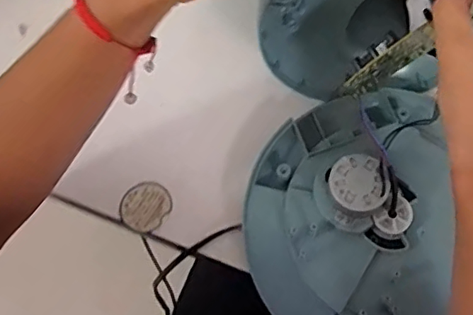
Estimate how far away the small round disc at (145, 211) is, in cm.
48.1
